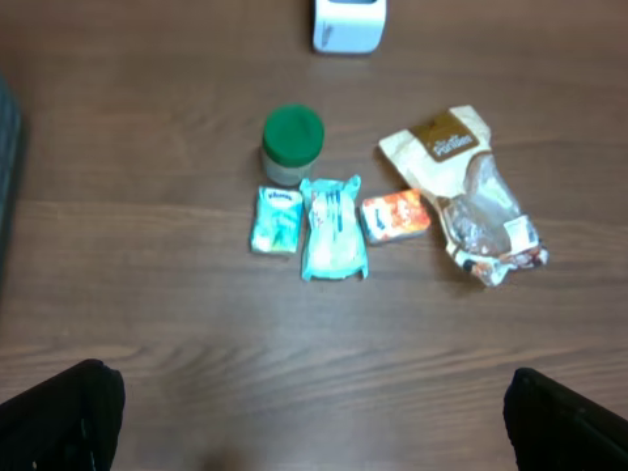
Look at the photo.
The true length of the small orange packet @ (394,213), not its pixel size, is 8cm.
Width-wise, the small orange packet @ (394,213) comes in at 5cm.
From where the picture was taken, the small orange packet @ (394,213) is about 50cm away.
